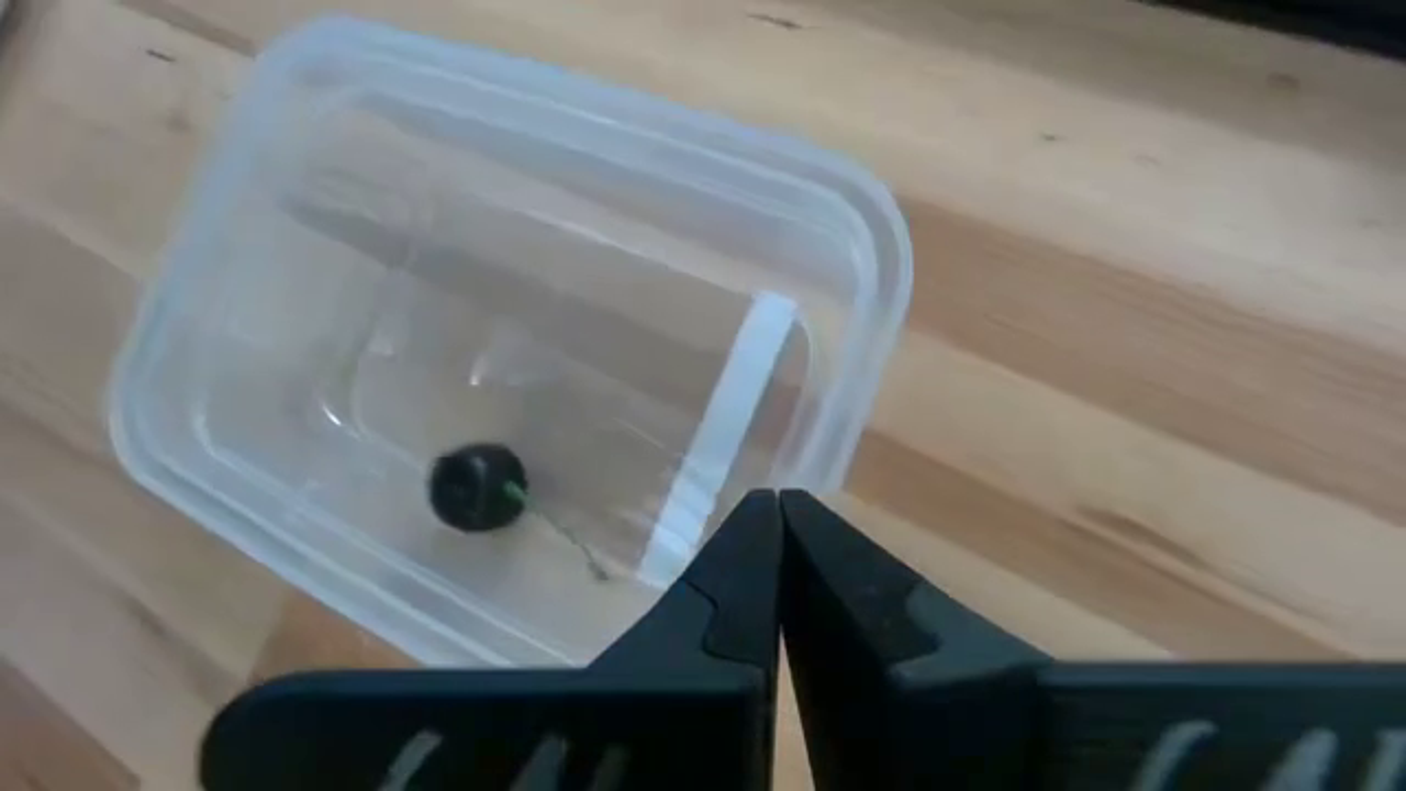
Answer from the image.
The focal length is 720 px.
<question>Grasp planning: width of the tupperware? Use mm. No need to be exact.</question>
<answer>Approx. 177 mm.</answer>
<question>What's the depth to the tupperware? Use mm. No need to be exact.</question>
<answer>Approx. 210 mm.</answer>
